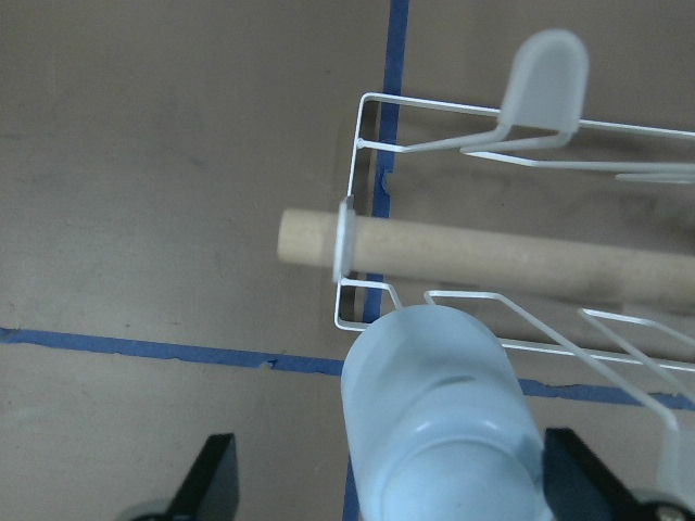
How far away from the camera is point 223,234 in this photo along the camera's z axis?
0.978 ft

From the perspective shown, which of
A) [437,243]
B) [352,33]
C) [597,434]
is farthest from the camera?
[597,434]

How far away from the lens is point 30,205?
29.9 centimetres

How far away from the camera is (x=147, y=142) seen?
29.3 cm

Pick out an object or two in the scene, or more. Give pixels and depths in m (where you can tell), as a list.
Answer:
- IKEA cup (434,413): 0.147 m
- wire rack (548,75)

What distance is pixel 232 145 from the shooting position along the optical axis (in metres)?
0.292

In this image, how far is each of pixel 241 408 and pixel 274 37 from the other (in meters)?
0.220

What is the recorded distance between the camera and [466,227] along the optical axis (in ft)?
0.961

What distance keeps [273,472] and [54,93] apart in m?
0.261

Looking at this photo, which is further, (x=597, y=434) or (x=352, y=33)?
(x=597, y=434)

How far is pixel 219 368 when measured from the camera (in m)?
0.308

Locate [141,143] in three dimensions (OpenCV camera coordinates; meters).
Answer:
(-0.121, -0.068, 0.293)

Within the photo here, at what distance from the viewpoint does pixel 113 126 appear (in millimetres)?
292

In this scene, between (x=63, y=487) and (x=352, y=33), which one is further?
(x=63, y=487)

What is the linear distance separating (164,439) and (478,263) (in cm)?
26.8

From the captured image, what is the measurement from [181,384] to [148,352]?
0.094 ft

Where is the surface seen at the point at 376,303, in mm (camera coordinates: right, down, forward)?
(16, 25, 300)

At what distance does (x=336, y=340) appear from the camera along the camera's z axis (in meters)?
0.304
